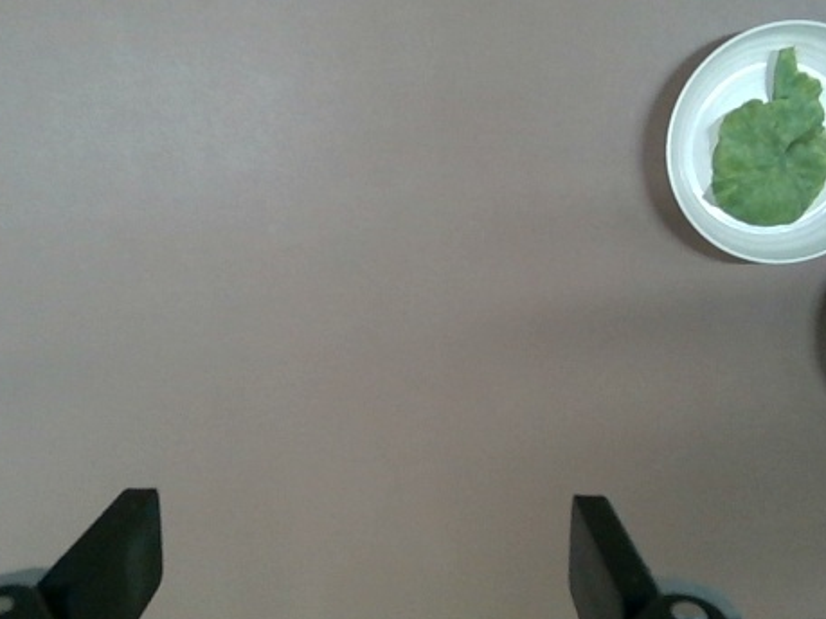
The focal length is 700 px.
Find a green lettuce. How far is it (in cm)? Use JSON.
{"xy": [774, 153], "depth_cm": 58.0}
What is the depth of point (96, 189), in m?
0.609
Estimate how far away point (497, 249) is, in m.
0.613
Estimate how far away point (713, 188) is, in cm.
59.2
